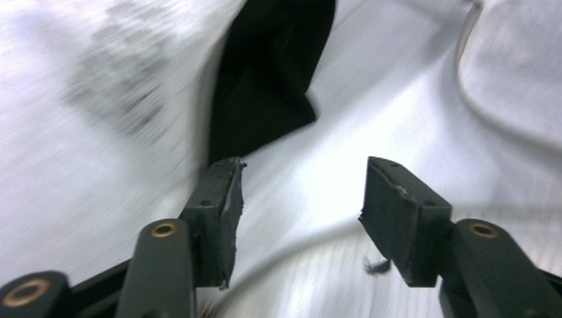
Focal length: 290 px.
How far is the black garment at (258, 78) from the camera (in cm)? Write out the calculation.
Actual size ≈ 5.5 cm
Edge pixels: (219, 71), (306, 87)
Size in pixels = √((306 − 219)² + (87 − 71)²) = 88 px
Depth = focal length × actual size / size in pixels = 290 × 5.5 / 88 = 18.1 cm
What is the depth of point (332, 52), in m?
0.193
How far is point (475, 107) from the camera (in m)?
0.186
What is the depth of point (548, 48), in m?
0.224
